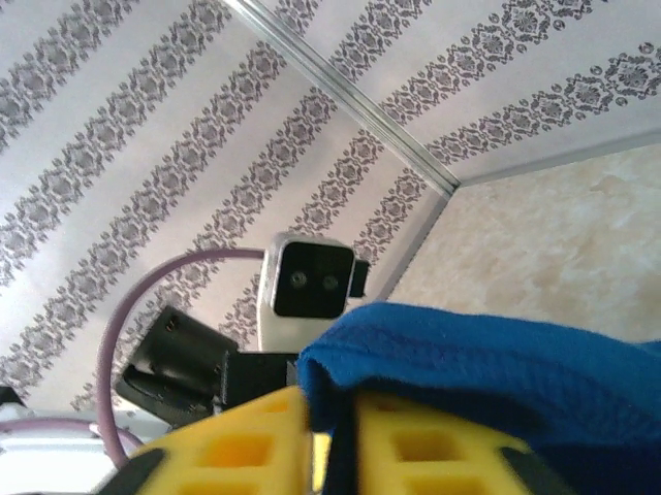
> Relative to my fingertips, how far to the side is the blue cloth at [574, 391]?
Right: 4.4 cm.
